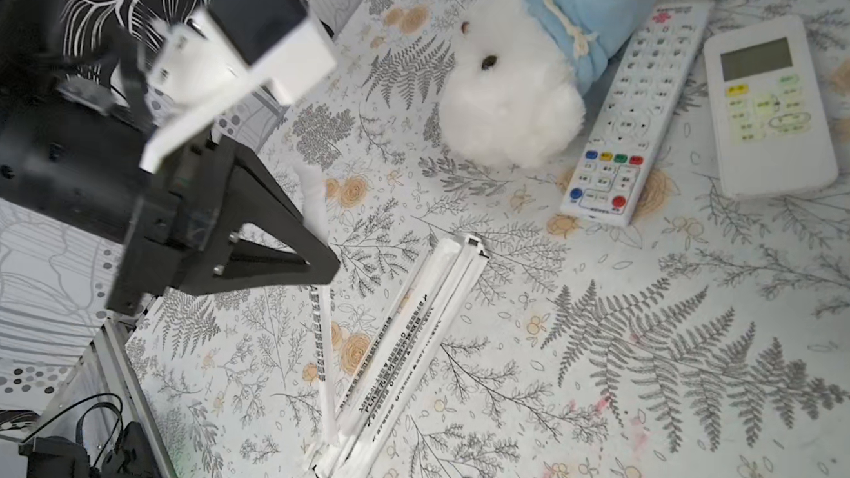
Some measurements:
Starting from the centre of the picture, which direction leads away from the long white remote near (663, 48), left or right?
left
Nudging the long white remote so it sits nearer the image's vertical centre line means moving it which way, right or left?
left
